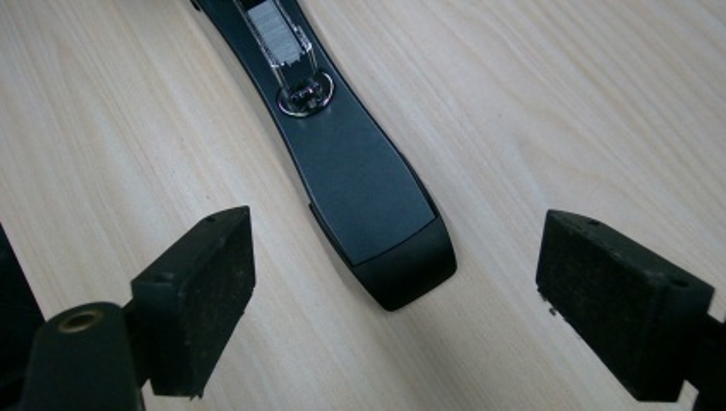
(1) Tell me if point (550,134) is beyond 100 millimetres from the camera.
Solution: yes
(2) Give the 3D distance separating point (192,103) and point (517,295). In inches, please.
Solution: 7.4 inches
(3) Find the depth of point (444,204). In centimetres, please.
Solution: 17.9 centimetres
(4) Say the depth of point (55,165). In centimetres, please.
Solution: 19.3 centimetres
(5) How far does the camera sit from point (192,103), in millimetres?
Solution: 196 millimetres
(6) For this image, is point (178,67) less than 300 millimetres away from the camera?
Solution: yes
